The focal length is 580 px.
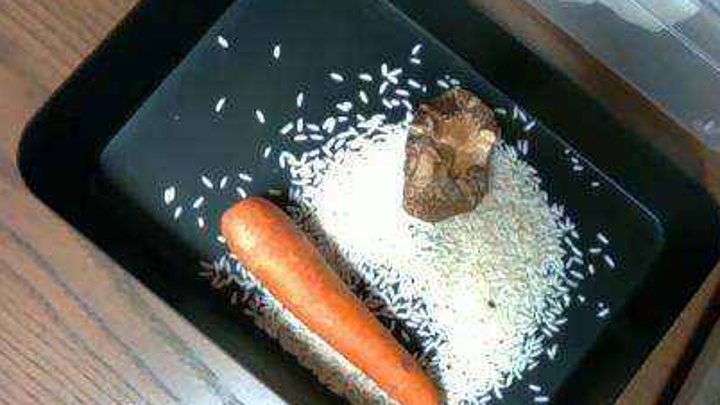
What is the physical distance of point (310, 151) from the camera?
294 millimetres

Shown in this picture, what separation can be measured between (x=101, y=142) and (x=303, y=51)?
0.353 ft

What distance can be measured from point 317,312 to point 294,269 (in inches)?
0.86

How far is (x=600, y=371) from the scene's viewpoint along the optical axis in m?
0.256

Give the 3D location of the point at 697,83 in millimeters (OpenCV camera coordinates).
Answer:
(152, -54, 248)

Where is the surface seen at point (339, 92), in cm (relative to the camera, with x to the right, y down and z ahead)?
(-0.9, -5.5, 29.8)

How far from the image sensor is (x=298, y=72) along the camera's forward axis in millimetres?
301

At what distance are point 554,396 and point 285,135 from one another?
184mm

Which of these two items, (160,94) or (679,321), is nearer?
(679,321)

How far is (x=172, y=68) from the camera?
0.304 m

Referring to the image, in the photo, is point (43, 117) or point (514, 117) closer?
point (43, 117)

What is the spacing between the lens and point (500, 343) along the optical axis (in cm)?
27.4

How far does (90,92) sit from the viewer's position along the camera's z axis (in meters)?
0.278

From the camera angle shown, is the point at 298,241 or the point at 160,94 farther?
the point at 160,94

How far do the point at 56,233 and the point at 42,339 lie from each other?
0.051 meters

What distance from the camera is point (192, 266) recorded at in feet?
0.954

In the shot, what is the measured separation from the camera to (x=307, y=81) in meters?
0.300

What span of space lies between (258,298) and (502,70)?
0.532ft

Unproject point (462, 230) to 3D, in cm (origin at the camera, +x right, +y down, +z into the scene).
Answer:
(5.1, 1.4, 28.2)

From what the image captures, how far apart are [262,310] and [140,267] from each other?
0.058 meters

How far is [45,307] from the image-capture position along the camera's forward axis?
294 mm
